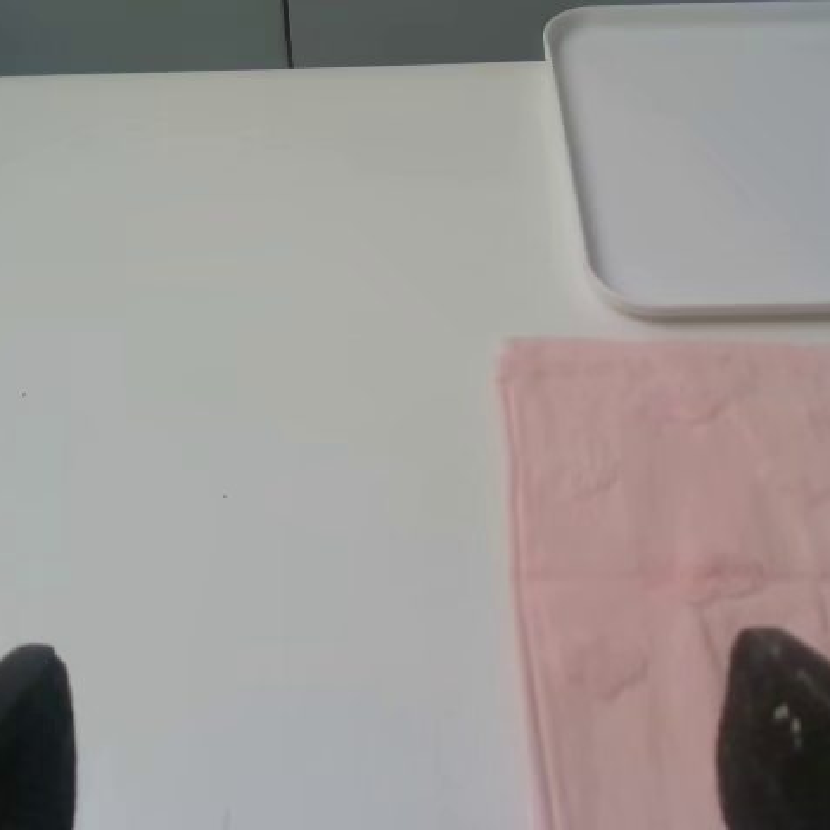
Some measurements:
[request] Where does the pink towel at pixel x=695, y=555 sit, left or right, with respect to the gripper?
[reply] Right.
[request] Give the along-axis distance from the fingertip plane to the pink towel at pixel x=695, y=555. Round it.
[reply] 0.26 m.
